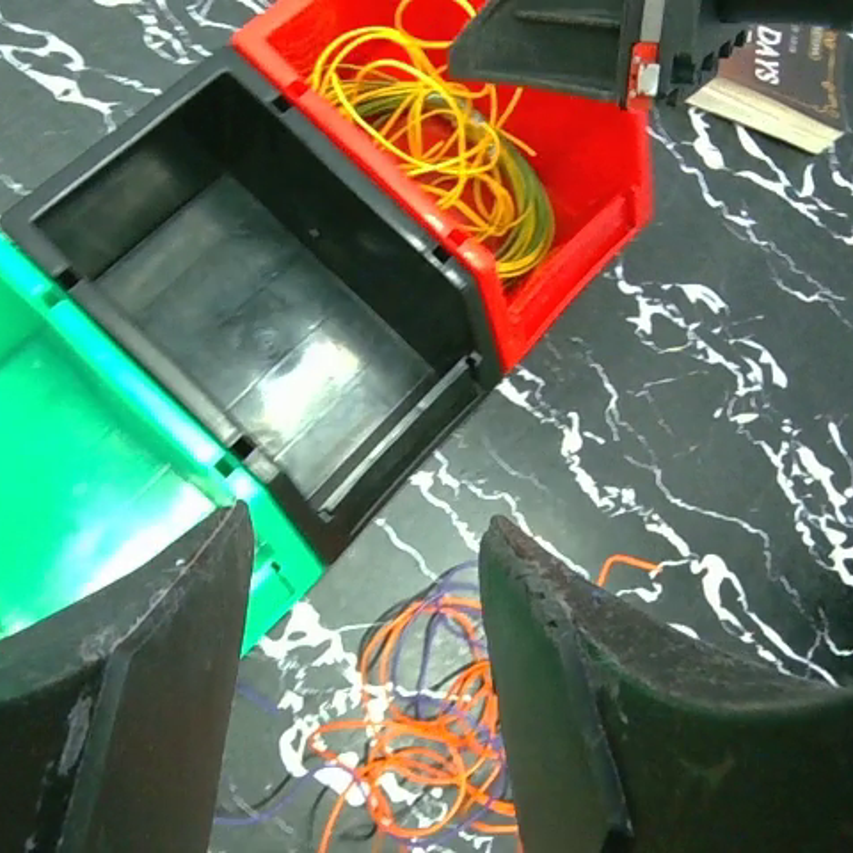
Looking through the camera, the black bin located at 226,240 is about 37.4 centimeters away.
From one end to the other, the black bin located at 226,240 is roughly 18.1 centimeters.
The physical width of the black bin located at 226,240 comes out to 11.6 centimeters.
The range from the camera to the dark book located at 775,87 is 43.3 centimeters.
